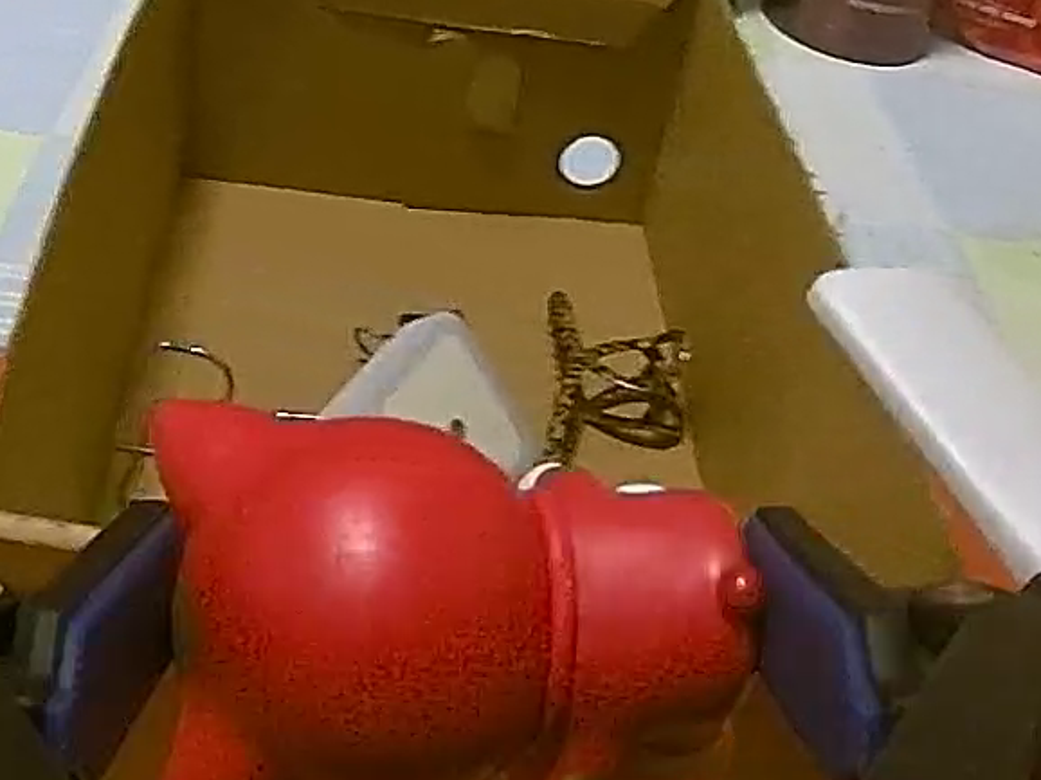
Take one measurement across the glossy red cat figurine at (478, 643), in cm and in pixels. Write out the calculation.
Physical size: about 5.9 cm
Edges: (176, 621), (753, 664)
Size in the image = sqrt((753 - 176)^2 + (664 - 621)^2) = 579 px
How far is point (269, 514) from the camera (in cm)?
13.1
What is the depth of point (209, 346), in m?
0.496
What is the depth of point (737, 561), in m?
0.135
